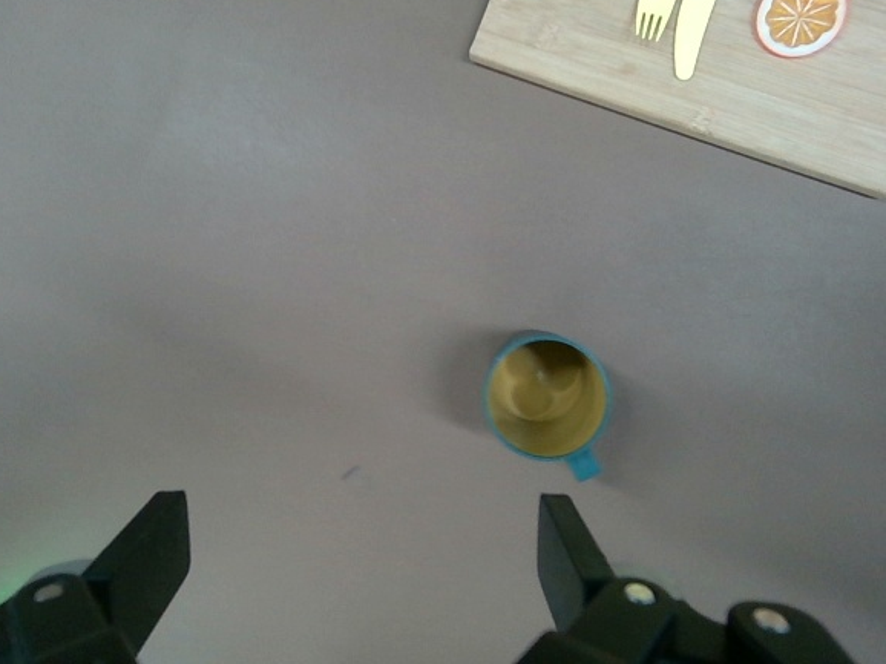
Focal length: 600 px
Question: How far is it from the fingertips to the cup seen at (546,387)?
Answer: 34.4 centimeters

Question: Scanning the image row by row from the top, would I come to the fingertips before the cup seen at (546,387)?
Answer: no

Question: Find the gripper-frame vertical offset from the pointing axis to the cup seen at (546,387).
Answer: 3.4 centimeters down

